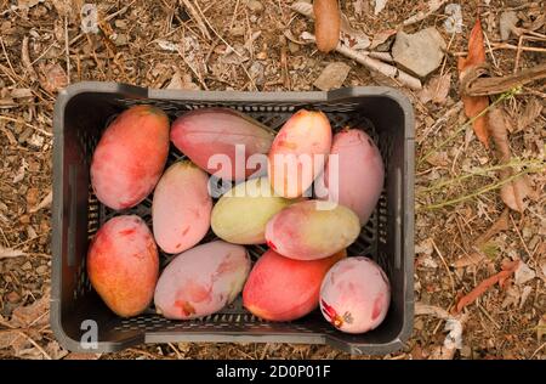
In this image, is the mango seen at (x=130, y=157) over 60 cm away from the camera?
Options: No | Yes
Yes
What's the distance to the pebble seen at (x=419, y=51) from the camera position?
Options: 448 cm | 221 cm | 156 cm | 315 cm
156 cm
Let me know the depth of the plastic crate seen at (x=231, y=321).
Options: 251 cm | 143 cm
143 cm
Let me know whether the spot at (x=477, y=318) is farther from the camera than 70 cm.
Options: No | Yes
Yes
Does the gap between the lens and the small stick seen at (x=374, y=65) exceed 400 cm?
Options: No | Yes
No
